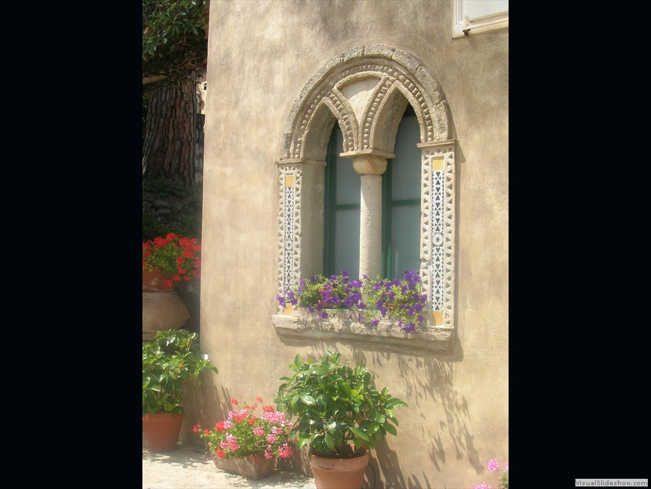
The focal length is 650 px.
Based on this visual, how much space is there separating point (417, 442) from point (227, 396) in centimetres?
199

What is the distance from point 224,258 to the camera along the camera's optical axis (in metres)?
5.96

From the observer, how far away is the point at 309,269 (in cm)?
537

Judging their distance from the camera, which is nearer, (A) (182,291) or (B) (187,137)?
(A) (182,291)

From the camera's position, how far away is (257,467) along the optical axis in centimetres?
524

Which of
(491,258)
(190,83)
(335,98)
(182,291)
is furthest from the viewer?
(190,83)

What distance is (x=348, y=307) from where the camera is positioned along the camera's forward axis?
16.9ft

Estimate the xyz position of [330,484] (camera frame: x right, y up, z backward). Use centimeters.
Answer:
(4, -170, -462)

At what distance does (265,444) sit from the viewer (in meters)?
5.21

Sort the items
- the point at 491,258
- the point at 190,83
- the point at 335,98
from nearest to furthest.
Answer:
1. the point at 491,258
2. the point at 335,98
3. the point at 190,83

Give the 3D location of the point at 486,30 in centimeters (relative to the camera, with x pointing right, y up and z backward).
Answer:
(108, 143, -436)

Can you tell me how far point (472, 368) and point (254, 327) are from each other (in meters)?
2.08

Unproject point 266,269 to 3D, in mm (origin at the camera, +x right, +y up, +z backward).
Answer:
(-509, -217, -5633)

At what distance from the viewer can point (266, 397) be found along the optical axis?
220 inches

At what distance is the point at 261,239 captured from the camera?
5.68m

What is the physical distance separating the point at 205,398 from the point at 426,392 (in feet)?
7.84

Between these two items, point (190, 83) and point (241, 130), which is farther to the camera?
point (190, 83)

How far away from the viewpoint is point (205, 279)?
20.1 feet

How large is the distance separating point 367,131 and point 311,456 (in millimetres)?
2450

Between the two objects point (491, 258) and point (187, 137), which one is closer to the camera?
point (491, 258)

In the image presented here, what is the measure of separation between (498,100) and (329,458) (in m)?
2.74

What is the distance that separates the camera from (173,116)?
1103 cm

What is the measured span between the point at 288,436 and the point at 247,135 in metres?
2.62
